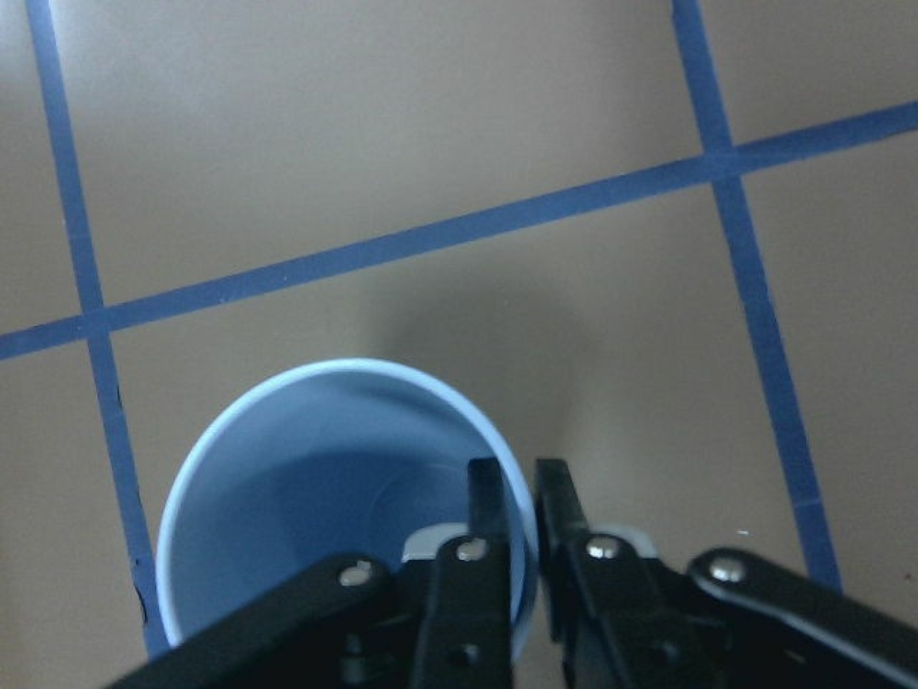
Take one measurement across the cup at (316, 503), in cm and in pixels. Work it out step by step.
True span ≈ 8.3 cm
Endpoints: (167, 498), (533, 511)
Span in pixels = √((533 − 167)² + (511 − 498)²) = 366 px
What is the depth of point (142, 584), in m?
0.256
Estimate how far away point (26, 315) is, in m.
0.264
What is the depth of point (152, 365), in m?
0.256
